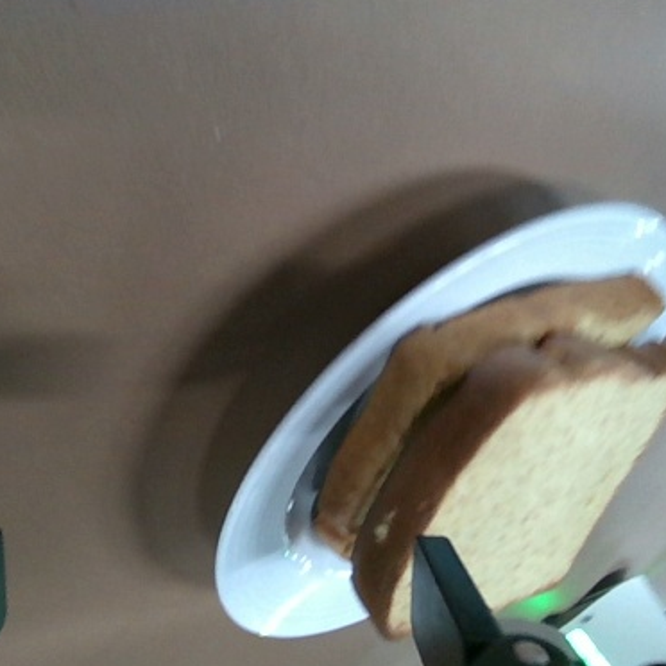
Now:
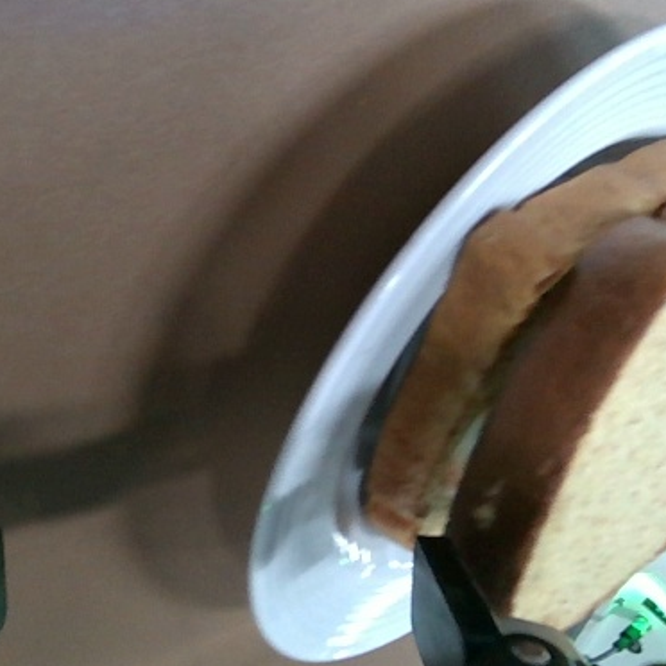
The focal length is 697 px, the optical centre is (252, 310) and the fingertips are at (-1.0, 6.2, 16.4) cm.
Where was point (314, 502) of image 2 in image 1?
[271, 511]
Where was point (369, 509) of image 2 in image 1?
[317, 522]
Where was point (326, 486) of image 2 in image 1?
[282, 500]
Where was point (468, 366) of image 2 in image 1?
[392, 427]
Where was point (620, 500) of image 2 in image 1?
[487, 540]
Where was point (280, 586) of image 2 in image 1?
[238, 569]
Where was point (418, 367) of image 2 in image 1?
[360, 423]
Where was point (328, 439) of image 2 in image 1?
[287, 466]
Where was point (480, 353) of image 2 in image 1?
[400, 420]
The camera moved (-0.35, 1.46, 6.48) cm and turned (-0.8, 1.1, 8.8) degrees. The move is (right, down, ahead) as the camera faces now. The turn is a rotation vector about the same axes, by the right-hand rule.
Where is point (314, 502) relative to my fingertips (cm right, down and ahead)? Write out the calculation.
Same point in image 1: (271, 511)
Lens distortion: small
With the camera's turn undone = (271, 511) rotated by (0.8, -1.1, -8.8) degrees = (287, 496)
Parallax in x = 287 - 314 = -27 px
Pixels from centre = 287 - 252 = 35 px
Depth = (focal length · move right - pixels from centre · move ahead) / parallax = (697 · (-0.35) - 35 · 6.48) / (-27) = (-243.95 - 226.8) / (-27) = -470.75 / (-27) = 17.4 cm
Right of the camera = (x - centre x) · depth / focal length = (314 - 252) · 17.4 / 697 = 1.5 cm
Down from the camera = (y - centre y) · depth / focal length = (502 - 310) · 17.4 / 697 = 4.8 cm
From the fingertips = (right, down, depth) - fingertips = (1.5, 4.8, 17.4) - (-1.0, 6.2, 16.4) = (2.5, -1.4, 1.0) cm
Would the fingertips close on that exact spot? maybe
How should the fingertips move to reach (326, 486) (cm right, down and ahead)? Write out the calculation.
Same point in image 1: (282, 500)
Lens distortion: small
With the camera's turn undone = (282, 500) rotated by (0.8, -1.1, -8.8) degrees = (296, 484)
Parallax in x = 296 - 326 = -30 px
Pixels from centre = 296 - 252 = 44 px
Depth = (focal length · move right - pixels from centre · move ahead) / parallax = (697 · (-0.35) - 44 · 6.48) / (-30) = (-243.95 - 285.12) / (-30) = -529.07 / (-30) = 17.6 cm
Right of the camera = (x - centre x) · depth / focal length = (326 - 252) · 17.6 / 697 = 1.9 cm
Down from the camera = (y - centre y) · depth / focal length = (486 - 310) · 17.6 / 697 = 4.4 cm
From the fingertips = (right, down, depth) - fingertips = (1.9, 4.4, 17.6) - (-1.0, 6.2, 16.4) = (2.9, -1.8, 1.2) cm
Would the fingertips close on that exact spot? maybe
